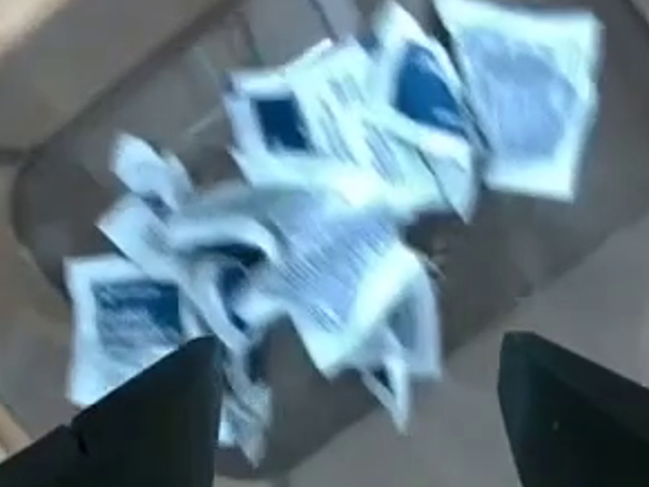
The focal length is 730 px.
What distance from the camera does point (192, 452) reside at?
8.5 centimetres

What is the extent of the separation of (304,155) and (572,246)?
0.08 meters

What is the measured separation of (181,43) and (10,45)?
4.8cm

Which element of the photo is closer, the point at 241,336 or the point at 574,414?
the point at 574,414

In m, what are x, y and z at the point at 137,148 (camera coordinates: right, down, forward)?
(-0.052, -0.026, 0.196)

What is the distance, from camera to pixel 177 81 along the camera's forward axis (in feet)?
0.65

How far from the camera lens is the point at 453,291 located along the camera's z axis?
0.683ft

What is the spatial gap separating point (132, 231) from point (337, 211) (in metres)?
0.06

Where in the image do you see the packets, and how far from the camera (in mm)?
(331, 211), 189 mm

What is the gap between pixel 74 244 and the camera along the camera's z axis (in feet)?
0.67

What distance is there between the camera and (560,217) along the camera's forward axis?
0.675 feet

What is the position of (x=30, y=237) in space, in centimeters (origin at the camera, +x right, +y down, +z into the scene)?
(-8.5, -0.2, 20.2)

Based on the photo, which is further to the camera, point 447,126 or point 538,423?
point 447,126

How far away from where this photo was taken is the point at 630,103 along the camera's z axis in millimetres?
201

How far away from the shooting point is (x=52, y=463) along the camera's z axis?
6.4 cm

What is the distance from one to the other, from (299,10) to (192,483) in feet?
0.47

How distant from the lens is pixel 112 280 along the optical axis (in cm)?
19.6
